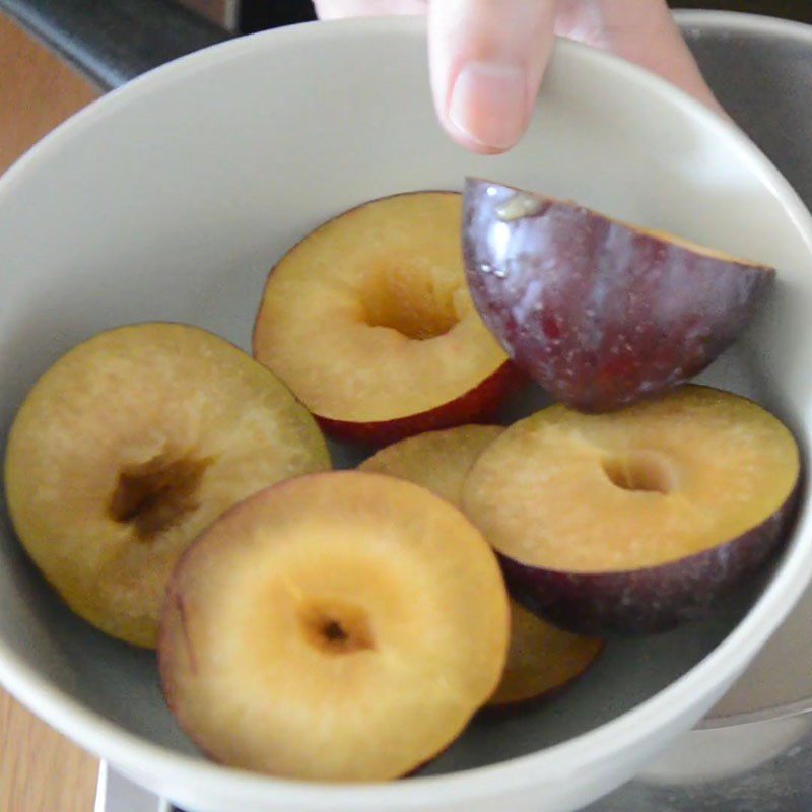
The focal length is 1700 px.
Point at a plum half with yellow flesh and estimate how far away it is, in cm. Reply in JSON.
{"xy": [335, 629], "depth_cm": 25.8}
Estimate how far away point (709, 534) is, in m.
0.259
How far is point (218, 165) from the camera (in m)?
0.308
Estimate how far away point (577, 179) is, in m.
0.307
